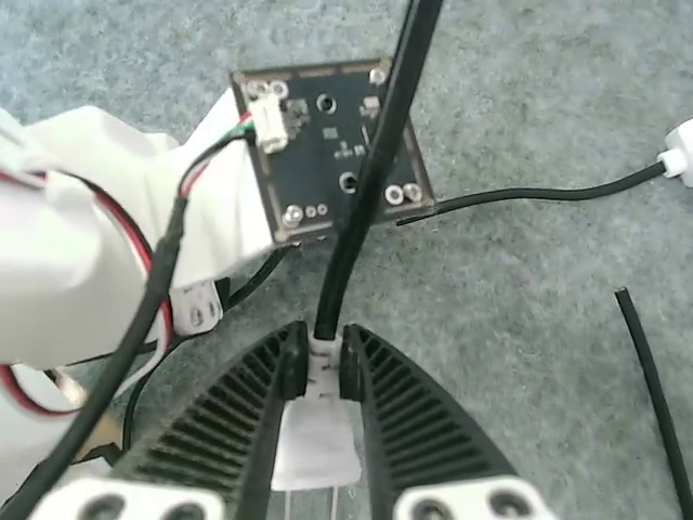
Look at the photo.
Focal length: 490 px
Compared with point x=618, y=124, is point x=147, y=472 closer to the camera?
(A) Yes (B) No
(A) Yes
